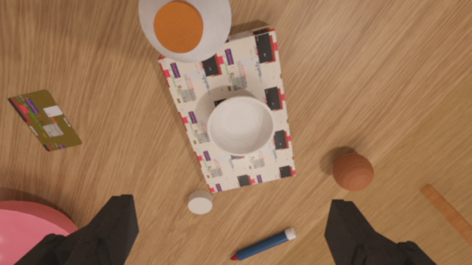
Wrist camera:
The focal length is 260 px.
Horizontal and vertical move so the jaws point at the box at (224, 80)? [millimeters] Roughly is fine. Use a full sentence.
For a straight-on approach to the box, shift the end effector 12 millimetres left and 29 millimetres up.

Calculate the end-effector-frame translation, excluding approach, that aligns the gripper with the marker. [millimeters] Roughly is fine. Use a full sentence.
Centering the claw on the marker means moving it 55 millimetres right and 299 millimetres down.

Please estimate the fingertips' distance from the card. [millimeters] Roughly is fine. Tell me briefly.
The card lies roughly 330 millimetres from the fingertips.

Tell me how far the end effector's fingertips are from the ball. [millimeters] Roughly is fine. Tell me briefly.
Measured from the fingertips, the ball is 279 millimetres away.

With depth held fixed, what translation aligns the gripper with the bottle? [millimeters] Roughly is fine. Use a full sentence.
You point straight at the bottle after moving 29 millimetres left and 91 millimetres up.

